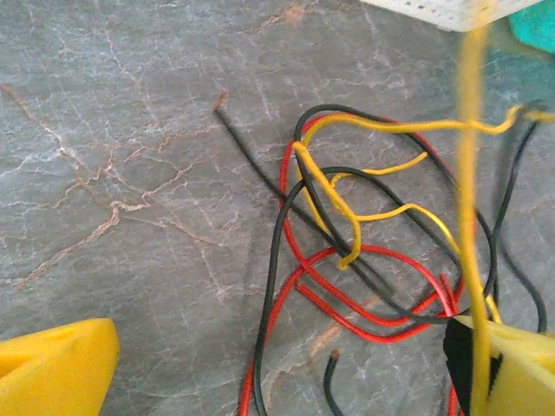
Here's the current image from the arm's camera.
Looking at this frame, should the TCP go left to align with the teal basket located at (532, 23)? Nope
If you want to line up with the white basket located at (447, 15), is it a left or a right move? Right
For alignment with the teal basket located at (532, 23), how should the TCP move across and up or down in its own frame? 8.6 inches right and 3.5 inches up
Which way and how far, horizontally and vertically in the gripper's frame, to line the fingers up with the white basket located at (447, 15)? 4.6 inches right and 3.6 inches up
